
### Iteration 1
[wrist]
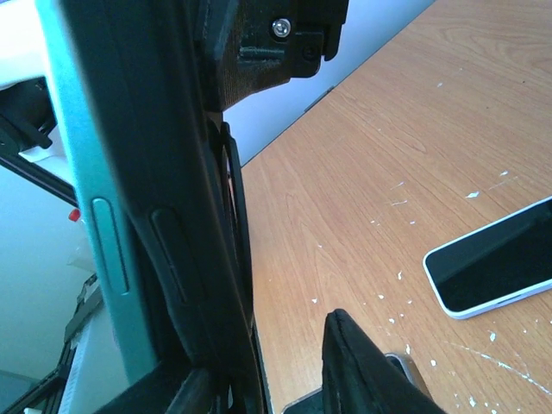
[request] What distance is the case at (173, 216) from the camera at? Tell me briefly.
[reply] Measured from the camera, the case at (173, 216) is 5.1 centimeters away.
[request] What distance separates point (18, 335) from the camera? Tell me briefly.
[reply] The distance between the lens and point (18, 335) is 108.6 centimeters.
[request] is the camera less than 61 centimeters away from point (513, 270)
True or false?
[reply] true

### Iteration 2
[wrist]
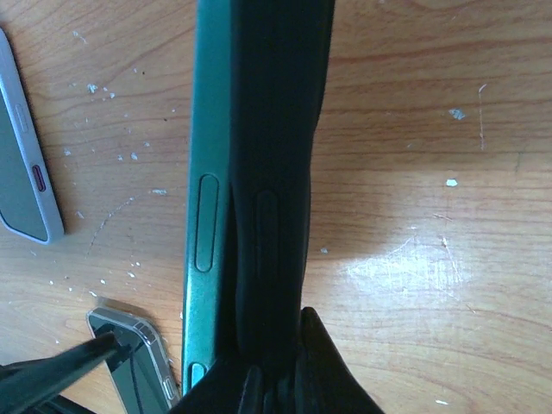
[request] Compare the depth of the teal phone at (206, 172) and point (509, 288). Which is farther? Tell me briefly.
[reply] Comparing point (509, 288) and the teal phone at (206, 172), the more distant object is point (509, 288).
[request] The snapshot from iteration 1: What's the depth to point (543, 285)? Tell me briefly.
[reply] In camera coordinates, point (543, 285) has a depth of 27.6 centimeters.
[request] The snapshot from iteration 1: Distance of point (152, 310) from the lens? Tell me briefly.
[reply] The camera is separated from point (152, 310) by 6.3 centimeters.

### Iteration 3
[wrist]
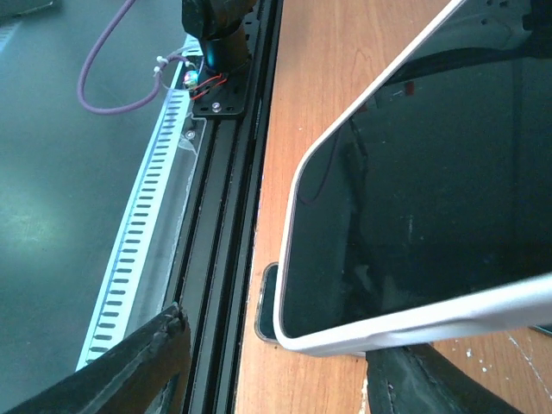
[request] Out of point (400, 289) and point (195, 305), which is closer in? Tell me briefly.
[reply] Of point (400, 289) and point (195, 305), the shallower in depth is point (400, 289).
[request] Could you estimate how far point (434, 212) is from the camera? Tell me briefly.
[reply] The depth of point (434, 212) is 6.6 centimeters.
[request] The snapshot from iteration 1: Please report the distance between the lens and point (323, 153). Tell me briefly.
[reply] The camera is separated from point (323, 153) by 60.3 centimeters.
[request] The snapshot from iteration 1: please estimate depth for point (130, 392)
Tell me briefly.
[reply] The estimated depth of point (130, 392) from the camera is 5.4 centimeters.
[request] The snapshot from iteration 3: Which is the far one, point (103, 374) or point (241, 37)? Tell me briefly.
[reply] Measured from the camera, the farther of point (103, 374) and point (241, 37) is point (241, 37).
